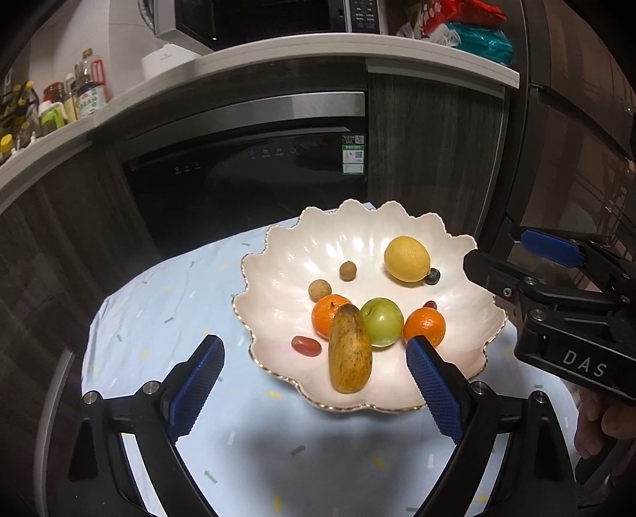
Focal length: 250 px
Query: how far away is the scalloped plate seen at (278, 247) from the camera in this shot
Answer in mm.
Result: 301 mm.
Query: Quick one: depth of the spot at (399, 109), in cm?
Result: 37.1 cm.
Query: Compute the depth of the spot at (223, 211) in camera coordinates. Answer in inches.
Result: 21.3 in.
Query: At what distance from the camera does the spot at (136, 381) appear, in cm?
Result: 21.5 cm.
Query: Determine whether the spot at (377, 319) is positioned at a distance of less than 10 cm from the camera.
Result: No.
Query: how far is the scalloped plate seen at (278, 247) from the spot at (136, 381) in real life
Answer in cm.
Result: 25.1 cm.
